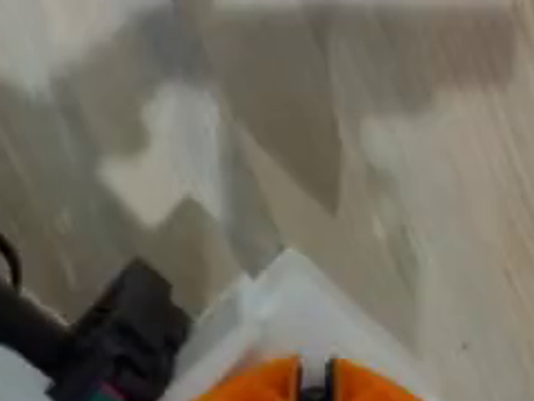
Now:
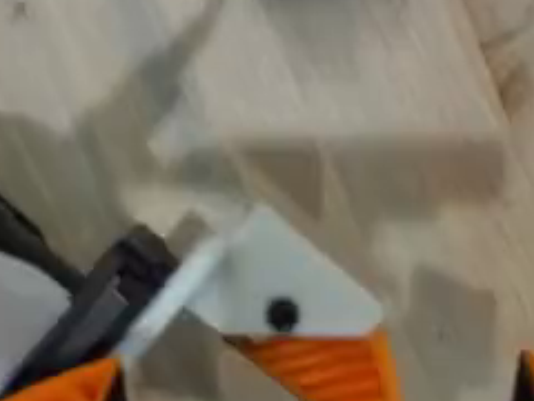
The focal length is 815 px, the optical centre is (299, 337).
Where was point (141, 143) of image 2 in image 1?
[132, 110]
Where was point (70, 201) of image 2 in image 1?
[45, 174]
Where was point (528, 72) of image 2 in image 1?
out of view
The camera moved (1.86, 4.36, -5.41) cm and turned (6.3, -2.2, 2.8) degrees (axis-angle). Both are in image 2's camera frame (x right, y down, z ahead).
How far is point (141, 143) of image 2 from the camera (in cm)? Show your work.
Same point in image 1: (132, 110)
Lens distortion: small
With the camera's turn undone = (132, 110) rotated by (-6.3, 2.2, -2.8) degrees = (160, 213)
Disparity in y = 213 - 143 = 70 px
Pixels from centre = 213 - 337 = -124 px
Depth = (focal length · move down - pixels from centre · move ahead) / disparity = (815 · 4.36 - (-124) · (-5.41)) / 70 = (3553.4 - 670.84) / 70 = 2882.56 / 70 = 41.2 cm
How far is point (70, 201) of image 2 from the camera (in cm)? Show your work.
Same point in image 1: (45, 174)
Lens distortion: small
With the camera's turn undone = (45, 174) rotated by (-6.3, 2.2, -2.8) degrees = (77, 278)
Disparity in y = 278 - 201 = 77 px
Pixels from centre = 278 - 337 = -59 px
Depth = (focal length · move down - pixels from centre · move ahead) / disparity = (815 · 4.36 - (-59) · (-5.41)) / 77 = (3553.4 - 319.19) / 77 = 3234.21 / 77 = 42.0 cm
